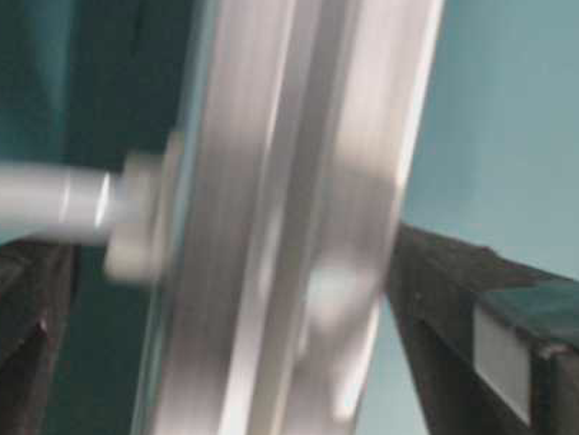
Operator: Give me the range from the camera to the point at column 2, row 123. (in m) Round it.
Robot: 0.17 m
Operator: So how far away from us is the point at column 476, row 427 in this picture? (in m) Round it.
Robot: 0.13 m
Operator: depth from camera for the point at column 26, row 119
(in m) Round it.
Robot: 0.18 m
Operator: What depth would a depth sensor at the camera report for the point at column 531, row 169? (in m) Round it.
Robot: 0.19 m
Operator: Is the point at column 213, row 212 nearer to the camera than the point at column 102, row 13, or the other way round?
Robot: the point at column 213, row 212
Operator: Please tell me the depth of the point at column 479, row 252 as seen from the camera. (in m) Round it.
Robot: 0.13 m
